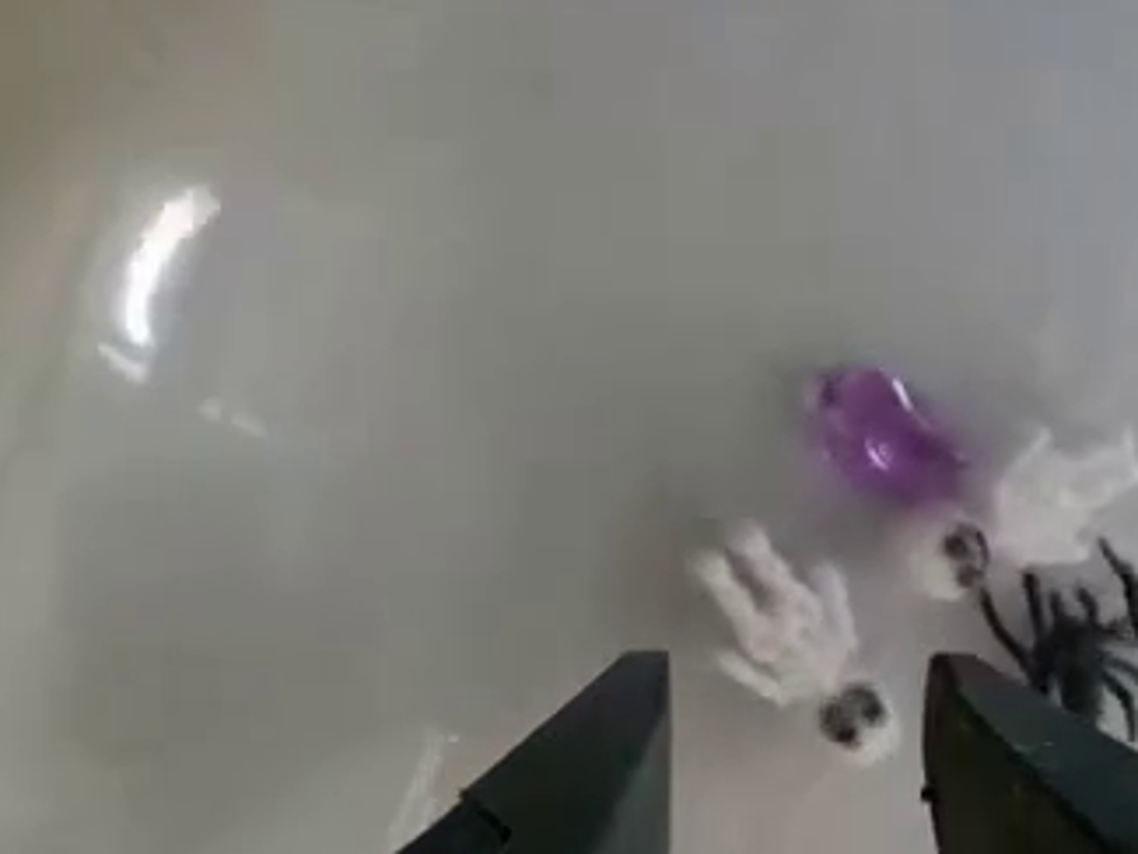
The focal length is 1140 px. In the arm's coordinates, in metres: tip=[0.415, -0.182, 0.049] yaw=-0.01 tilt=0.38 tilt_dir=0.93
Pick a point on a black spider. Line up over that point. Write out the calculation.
Black spider: at (1076, 642)
Going straight down, the gripper lands at: (718, 647)
Error right in the picture: about 0.052 m
Error up in the picture: about 0.000 m
Picture right, in the arm's axes = (cos(yaw), sin(yaw)) = (cos(-0.01), sin(-0.01)) = (1.000, -0.010)
Picture up, in the arm's axes = (-sin(yaw), cos(yaw)) = (0.010, 1.000)
Move = error right * picture right + error up * picture up = 0.052 * (1.000, -0.010) + 0.000 * (0.010, 1.000) = (0.052, -0.001) m
Target = tip + move = (0.415, -0.182) + (0.052, -0.001) = (0.467, -0.183) m
Distance to move = sqrt(0.052^2 + (-0.001)^2) = 0.052 m
Lined up to begin with (within 0.02 m)? 0.052 >= 0.02, so no
